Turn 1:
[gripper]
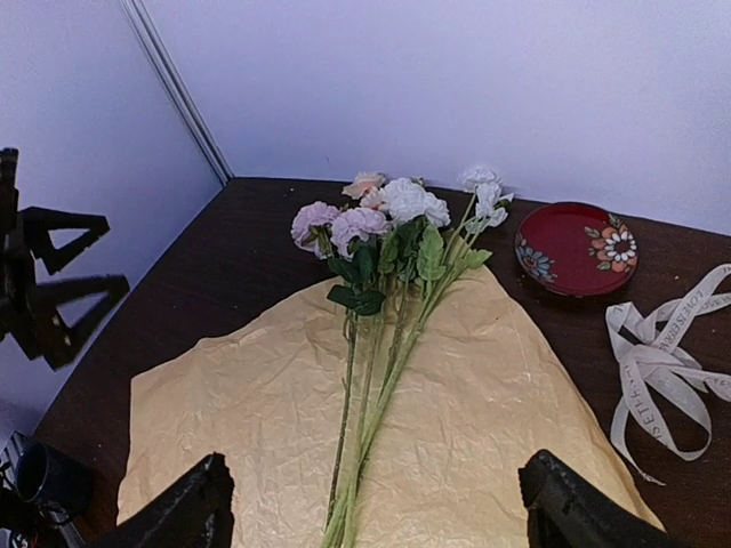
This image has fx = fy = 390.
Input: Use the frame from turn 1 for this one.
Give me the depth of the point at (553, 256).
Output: 432 mm
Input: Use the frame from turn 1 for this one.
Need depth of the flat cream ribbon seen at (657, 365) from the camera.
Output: 287 mm
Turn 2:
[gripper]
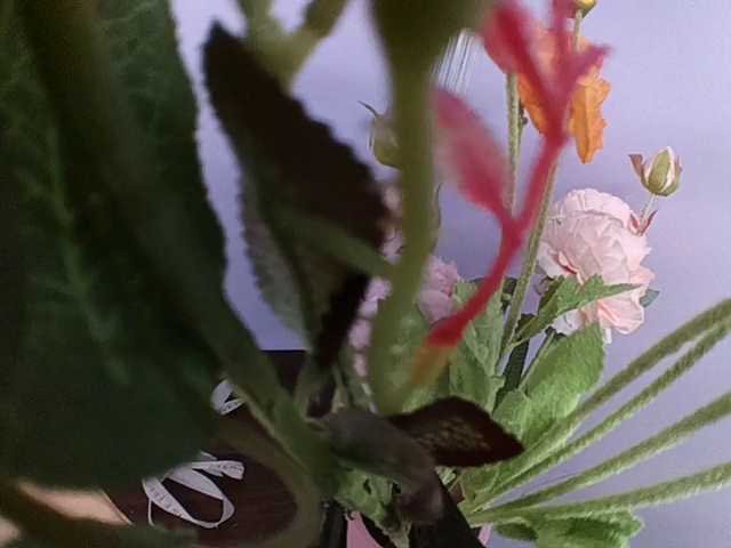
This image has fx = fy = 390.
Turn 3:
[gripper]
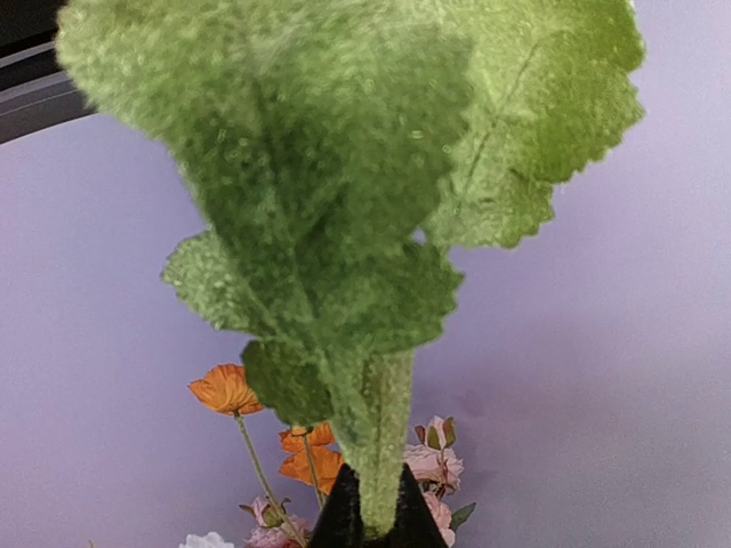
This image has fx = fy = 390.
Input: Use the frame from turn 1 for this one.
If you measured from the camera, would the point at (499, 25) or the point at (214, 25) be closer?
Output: the point at (499, 25)
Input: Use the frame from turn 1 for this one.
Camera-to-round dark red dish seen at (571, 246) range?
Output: 433 mm
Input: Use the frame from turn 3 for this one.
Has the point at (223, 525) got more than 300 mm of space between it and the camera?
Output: yes
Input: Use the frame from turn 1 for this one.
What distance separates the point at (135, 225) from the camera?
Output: 675 mm
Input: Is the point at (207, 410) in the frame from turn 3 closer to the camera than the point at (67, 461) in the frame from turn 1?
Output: no
